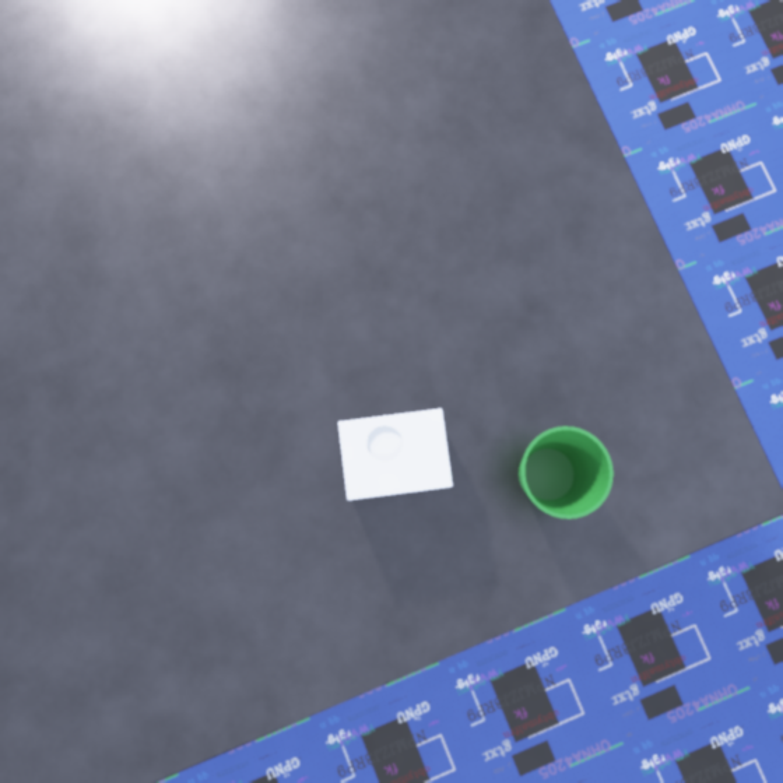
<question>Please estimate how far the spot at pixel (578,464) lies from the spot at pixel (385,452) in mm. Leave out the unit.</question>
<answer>199</answer>
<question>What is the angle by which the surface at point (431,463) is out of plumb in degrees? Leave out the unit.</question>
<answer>90</answer>
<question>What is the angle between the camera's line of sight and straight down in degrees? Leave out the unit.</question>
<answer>8</answer>
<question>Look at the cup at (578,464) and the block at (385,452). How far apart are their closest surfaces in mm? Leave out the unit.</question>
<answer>65</answer>
